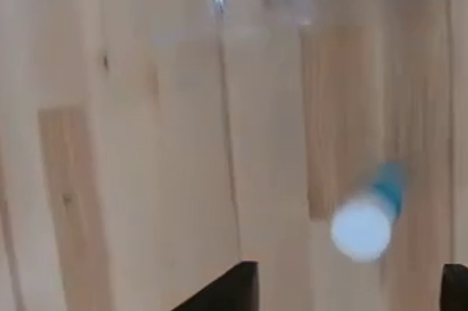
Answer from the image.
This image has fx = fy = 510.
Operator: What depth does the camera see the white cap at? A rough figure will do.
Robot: 190 mm.
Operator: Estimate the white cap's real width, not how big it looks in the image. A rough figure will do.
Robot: 22 mm.
